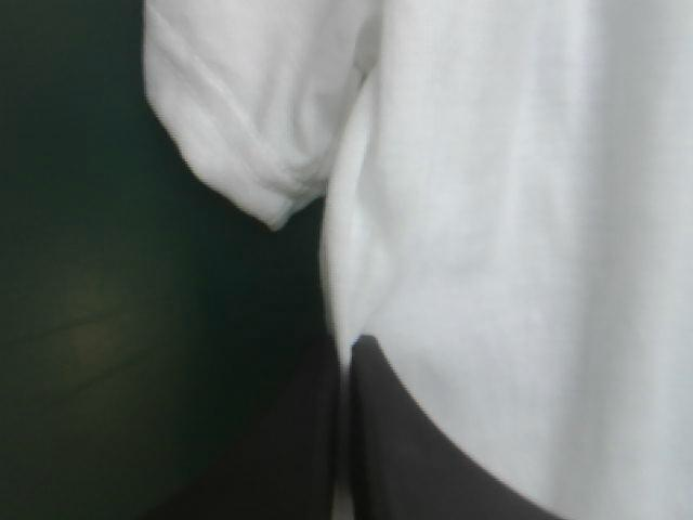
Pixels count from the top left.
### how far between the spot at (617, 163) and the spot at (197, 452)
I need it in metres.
0.143 m

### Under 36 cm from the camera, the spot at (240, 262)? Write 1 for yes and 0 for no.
1

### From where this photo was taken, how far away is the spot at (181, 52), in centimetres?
13.1 cm

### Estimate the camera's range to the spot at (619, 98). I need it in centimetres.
14.7 cm

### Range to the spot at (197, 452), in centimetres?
15.5 cm

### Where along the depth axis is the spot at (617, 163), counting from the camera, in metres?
0.149 m

